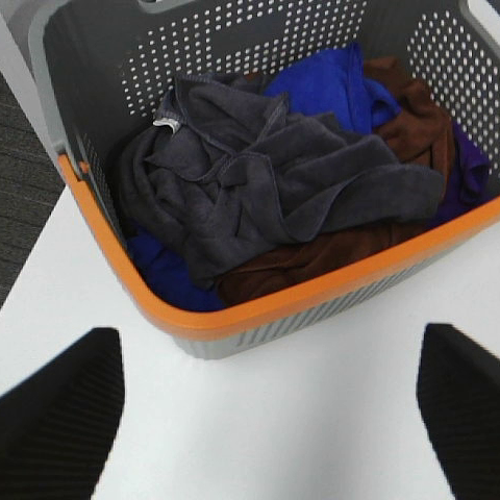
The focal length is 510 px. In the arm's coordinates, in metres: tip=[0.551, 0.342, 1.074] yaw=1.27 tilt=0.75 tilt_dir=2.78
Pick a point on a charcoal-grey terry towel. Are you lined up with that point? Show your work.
Charcoal-grey terry towel: pixel (252, 177)
Spot straight below the gripper: (235, 417)
Offset right in the image: about 0.005 m
Offset up in the image: about 0.171 m
Image right, in the arm's axes = (cos(yaw), sin(yaw)) = (cos(1.27), sin(1.27)) = (0.296, 0.955)
Image up, in the arm's axes = (-sin(yaw), cos(yaw)) = (-0.955, 0.296)
Move = offset right * image right + offset up * image up = 0.005 * (0.296, 0.955) + 0.171 * (-0.955, 0.296) = (-0.162, 0.055) m
Target = tip + move = (0.551, 0.342) + (-0.162, 0.055) = (0.389, 0.397) m
Length of the move = sqrt((-0.162)^2 + 0.055^2) = 0.171 m
Lined up (within 0.02 m)? 0.171 >= 0.02, so no
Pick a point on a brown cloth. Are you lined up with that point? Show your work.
Brown cloth: pixel (419, 135)
Spot straight below the gripper: (235, 417)
Offset right in the image: about 0.162 m
Offset up in the image: about 0.245 m
Image right, in the arm's axes = (cos(yaw), sin(yaw)) = (cos(1.27), sin(1.27)) = (0.296, 0.955)
Image up, in the arm's axes = (-sin(yaw), cos(yaw)) = (-0.955, 0.296)
Move = offset right * image right + offset up * image up = 0.162 * (0.296, 0.955) + 0.245 * (-0.955, 0.296) = (-0.186, 0.227) m
Target = tip + move = (0.551, 0.342) + (-0.186, 0.227) = (0.365, 0.569) m
Length of the move = sqrt((-0.186)^2 + 0.227^2) = 0.293 m
Lined up (within 0.02 m)? 0.293 >= 0.02, so no
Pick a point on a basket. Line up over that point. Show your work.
Basket: pixel (106, 56)
Spot straight below the gripper: (235, 417)
Offset right in the image: about -0.115 m
Offset up in the image: about 0.269 m
Image right, in the arm's axes = (cos(yaw), sin(yaw)) = (cos(1.27), sin(1.27)) = (0.296, 0.955)
Image up, in the arm's axes = (-sin(yaw), cos(yaw)) = (-0.955, 0.296)
Move = offset right * image right + offset up * image up = -0.115 * (0.296, 0.955) + 0.269 * (-0.955, 0.296) = (-0.291, -0.030) m
Target = tip + move = (0.551, 0.342) + (-0.291, -0.030) = (0.260, 0.312) m
Length of the move = sqrt((-0.291)^2 + (-0.030)^2) = 0.293 m
Lined up before moving (within 0.02 m)? 0.293 >= 0.02, so no
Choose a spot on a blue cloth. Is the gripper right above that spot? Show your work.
Blue cloth: pixel (328, 82)
Spot straight below the gripper: (235, 417)
Offset right in the image: about 0.079 m
Offset up in the image: about 0.302 m
Image right, in the arm's axes = (cos(yaw), sin(yaw)) = (cos(1.27), sin(1.27)) = (0.296, 0.955)
Image up, in the arm's axes = (-sin(yaw), cos(yaw)) = (-0.955, 0.296)
Move = offset right * image right + offset up * image up = 0.079 * (0.296, 0.955) + 0.302 * (-0.955, 0.296) = (-0.265, 0.165) m
Target = tip + move = (0.551, 0.342) + (-0.265, 0.165) = (0.286, 0.507) m
Length of the move = sqrt((-0.265)^2 + 0.165^2) = 0.312 m
Lined up (within 0.02 m)? 0.312 >= 0.02, so no
